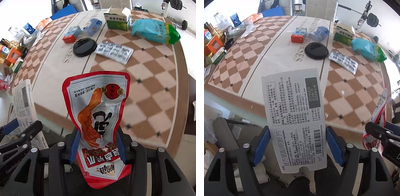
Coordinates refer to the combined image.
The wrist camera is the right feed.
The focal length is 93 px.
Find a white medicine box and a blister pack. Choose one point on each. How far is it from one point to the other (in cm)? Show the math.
White medicine box: pixel (295, 114), depth: about 10.7 cm
Blister pack: pixel (343, 61), depth: about 28.0 cm
Difference in the image plane: about 22.9 cm
Depth difference = 28.0 - 10.7 = 17.3 cm
Total distance = sqrt(difference in the image plane^2 + depth difference^2) = sqrt(22.9^2 + 17.3^2) = 28.7 cm
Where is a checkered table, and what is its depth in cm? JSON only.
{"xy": [350, 93], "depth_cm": 25.3}
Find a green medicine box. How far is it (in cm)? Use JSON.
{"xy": [343, 35], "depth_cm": 27.8}
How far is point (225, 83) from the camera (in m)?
0.281
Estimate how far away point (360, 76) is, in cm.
27.1
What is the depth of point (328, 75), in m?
0.272
